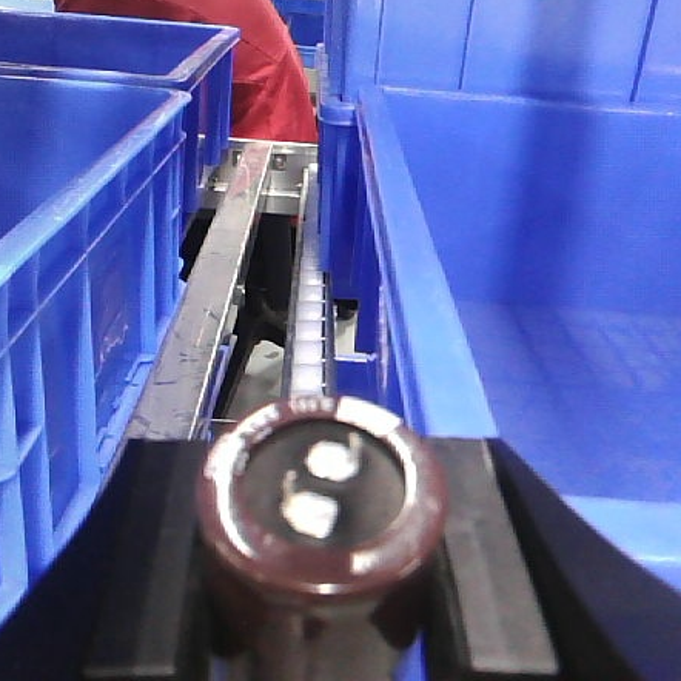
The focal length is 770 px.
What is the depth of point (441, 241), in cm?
59.8
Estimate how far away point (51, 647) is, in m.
0.071
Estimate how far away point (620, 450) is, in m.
0.456
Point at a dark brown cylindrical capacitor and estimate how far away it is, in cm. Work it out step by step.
Position in the image: (321, 496)
Edges: (204, 539), (438, 539)
Size in the image = 438 - 204 = 234 px
Real size: about 2.5 cm
Depth = focal length * real size / size in the image = 770 * 2.5 / 234 = 8.2 cm
